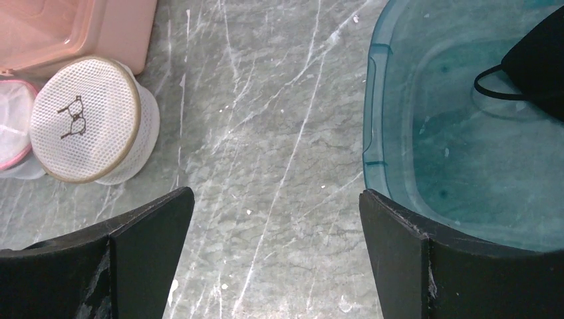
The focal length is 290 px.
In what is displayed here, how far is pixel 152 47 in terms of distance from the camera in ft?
1.560

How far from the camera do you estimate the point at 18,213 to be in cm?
54.3

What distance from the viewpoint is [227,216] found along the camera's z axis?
0.364m

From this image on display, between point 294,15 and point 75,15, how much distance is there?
277mm

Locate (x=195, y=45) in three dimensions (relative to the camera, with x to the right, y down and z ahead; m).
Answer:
(-0.139, -0.172, 0.438)

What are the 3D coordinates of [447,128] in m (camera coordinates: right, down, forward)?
(0.159, -0.029, 0.284)

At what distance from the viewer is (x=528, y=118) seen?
259mm

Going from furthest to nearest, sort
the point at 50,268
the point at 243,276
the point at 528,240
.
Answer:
1. the point at 243,276
2. the point at 528,240
3. the point at 50,268

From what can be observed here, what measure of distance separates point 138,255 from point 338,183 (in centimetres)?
24.6

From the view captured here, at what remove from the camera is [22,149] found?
1.410 ft

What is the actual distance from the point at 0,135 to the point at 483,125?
2.058ft

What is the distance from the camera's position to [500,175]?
0.260 metres

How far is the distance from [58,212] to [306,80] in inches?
19.12

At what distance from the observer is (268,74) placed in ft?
1.240

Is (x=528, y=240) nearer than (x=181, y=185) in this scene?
Yes

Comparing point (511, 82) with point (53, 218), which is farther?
point (53, 218)

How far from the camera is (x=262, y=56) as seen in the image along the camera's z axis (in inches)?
15.24
